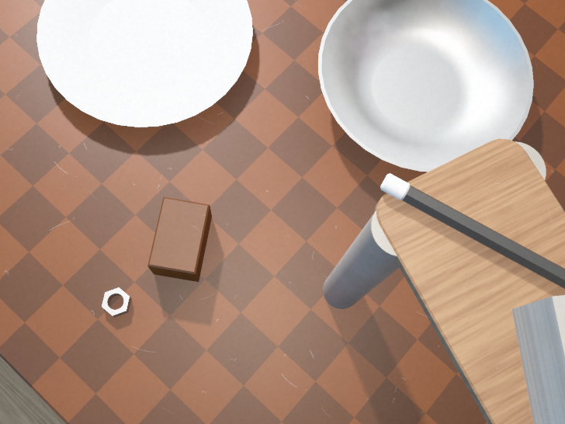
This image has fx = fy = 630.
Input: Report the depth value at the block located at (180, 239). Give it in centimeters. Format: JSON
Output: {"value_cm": 47.5}
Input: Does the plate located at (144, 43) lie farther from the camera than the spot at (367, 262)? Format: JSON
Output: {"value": true}
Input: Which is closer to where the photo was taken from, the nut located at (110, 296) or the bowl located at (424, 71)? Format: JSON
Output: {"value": "nut"}
